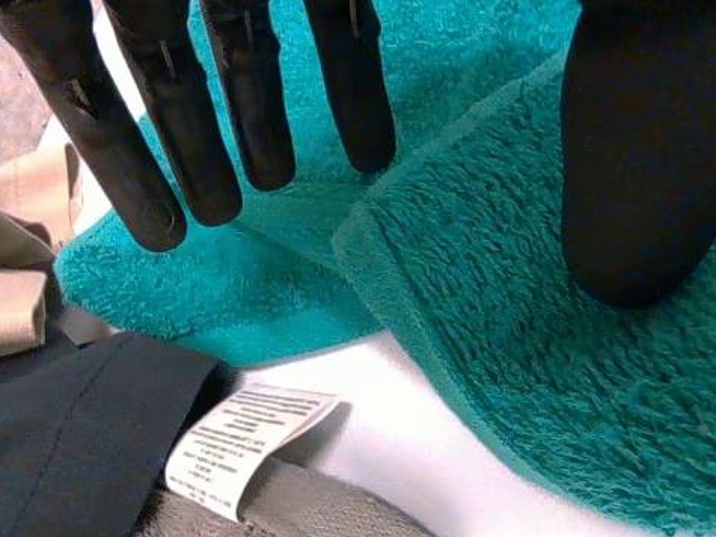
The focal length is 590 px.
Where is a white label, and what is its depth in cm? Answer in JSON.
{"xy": [210, 468], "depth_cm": 15.5}
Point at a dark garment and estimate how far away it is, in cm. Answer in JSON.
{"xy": [39, 468], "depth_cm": 16.8}
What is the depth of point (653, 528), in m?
0.11
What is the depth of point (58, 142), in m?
0.46
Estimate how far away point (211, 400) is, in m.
0.19
